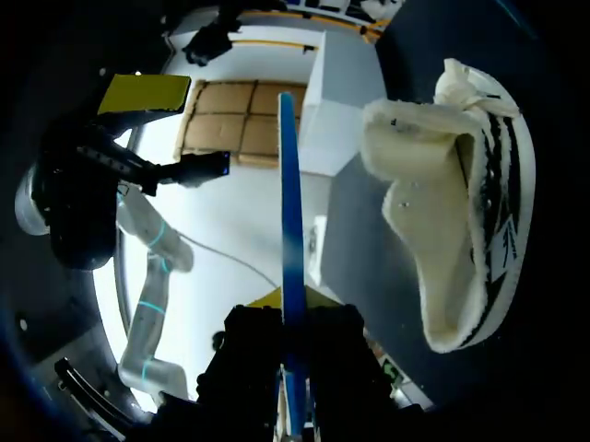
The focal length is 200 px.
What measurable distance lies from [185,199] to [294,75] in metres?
1.501

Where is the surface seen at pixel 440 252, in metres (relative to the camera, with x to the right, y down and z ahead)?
(0.114, 0.027, 0.121)

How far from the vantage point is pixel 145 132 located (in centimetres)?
141.9

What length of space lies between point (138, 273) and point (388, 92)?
2156 mm

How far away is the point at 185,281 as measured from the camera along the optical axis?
1.432 m

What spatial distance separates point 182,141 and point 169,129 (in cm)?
35.9

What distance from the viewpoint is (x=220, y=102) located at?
136.8 centimetres

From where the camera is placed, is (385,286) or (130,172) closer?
(130,172)

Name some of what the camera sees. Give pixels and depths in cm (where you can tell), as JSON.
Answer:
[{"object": "shoe", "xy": [461, 184]}, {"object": "insole", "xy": [290, 212], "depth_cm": 8.8}]

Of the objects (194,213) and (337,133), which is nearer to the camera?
(337,133)

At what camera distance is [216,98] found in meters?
1.367

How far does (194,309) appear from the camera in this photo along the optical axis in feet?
4.695

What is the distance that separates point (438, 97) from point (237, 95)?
1717 millimetres

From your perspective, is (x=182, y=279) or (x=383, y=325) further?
(x=182, y=279)

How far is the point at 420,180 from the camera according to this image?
0.420 feet

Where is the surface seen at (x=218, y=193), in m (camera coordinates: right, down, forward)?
(-0.613, -0.195, 1.475)

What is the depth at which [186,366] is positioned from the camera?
1391 mm

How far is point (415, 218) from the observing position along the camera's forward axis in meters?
0.130
